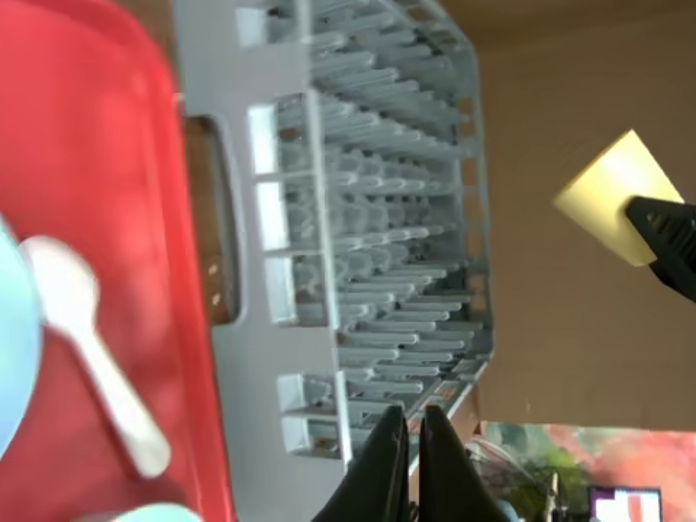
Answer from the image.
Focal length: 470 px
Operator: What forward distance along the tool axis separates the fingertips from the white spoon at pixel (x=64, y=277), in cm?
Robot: Roughly 14.0 centimeters
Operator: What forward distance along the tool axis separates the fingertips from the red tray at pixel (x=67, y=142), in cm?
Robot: Roughly 18.5 centimeters
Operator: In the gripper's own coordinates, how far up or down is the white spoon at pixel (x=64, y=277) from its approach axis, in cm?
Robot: 4.0 centimeters down
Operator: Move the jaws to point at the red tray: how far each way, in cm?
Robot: 19.1 centimeters left, 1.9 centimeters up
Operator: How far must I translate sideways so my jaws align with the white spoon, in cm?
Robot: 18.1 centimeters left
